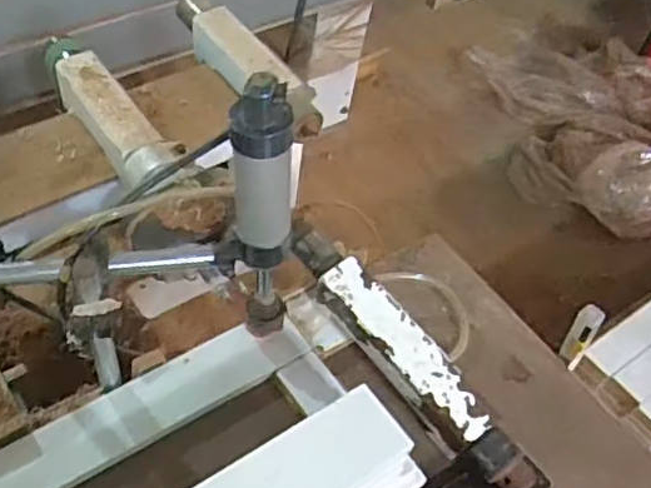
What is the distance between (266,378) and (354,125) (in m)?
1.51

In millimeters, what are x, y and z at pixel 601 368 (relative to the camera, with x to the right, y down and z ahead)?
(469, 215, 1286)

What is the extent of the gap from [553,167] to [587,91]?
1.131 ft

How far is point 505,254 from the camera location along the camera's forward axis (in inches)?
81.96

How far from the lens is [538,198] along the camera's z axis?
2.13 meters

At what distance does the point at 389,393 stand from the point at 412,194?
5.064ft

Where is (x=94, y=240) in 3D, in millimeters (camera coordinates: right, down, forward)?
(-193, -3, 588)

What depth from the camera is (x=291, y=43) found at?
5.857 feet

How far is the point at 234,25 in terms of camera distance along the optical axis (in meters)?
0.98

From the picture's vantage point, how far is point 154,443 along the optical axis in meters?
0.65

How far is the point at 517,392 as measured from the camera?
75.1 cm

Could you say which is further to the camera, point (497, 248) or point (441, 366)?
point (497, 248)

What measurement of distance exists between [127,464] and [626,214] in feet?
5.79

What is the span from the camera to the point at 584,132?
217.0 centimetres

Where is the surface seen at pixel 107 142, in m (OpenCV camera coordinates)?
(-0.263, -0.123, 0.853)

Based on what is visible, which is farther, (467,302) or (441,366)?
(467,302)

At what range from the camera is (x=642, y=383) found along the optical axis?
1265 mm

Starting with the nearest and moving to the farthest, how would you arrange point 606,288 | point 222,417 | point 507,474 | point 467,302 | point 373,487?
point 373,487 → point 507,474 → point 222,417 → point 467,302 → point 606,288

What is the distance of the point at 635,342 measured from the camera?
52.46 inches

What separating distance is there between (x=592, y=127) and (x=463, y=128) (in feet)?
1.21

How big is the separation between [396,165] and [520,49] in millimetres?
947

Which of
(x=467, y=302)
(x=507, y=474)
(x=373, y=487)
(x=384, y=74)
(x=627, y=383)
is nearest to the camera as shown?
(x=373, y=487)

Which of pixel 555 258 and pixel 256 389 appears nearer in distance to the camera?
pixel 256 389
